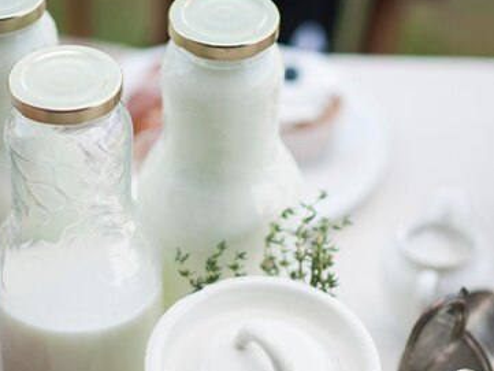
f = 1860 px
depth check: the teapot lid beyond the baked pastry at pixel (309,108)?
No.
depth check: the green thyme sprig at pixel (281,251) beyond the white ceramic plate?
No.
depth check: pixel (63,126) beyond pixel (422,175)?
No.
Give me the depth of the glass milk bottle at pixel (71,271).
35.2 inches.
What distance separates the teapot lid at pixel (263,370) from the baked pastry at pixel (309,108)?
15.3 inches.
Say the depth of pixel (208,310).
35.0 inches.
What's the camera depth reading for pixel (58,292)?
35.3 inches.
